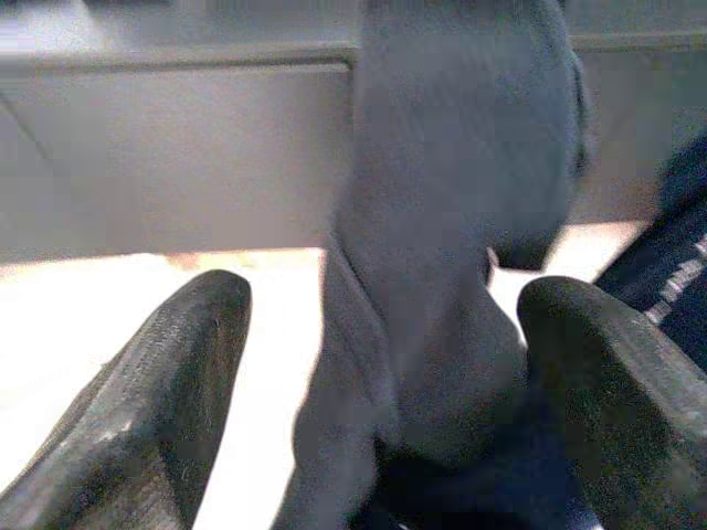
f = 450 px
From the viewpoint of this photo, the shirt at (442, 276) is 116 millimeters away.
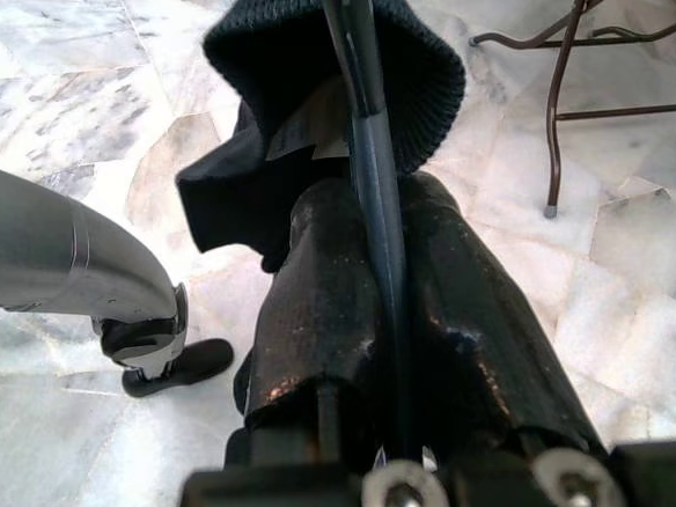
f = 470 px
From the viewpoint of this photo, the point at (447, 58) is 78 millimeters away.
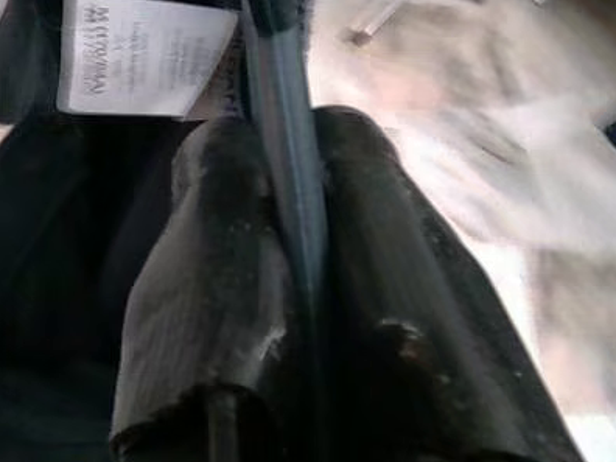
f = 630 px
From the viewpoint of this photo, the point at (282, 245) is 65 millimeters away.
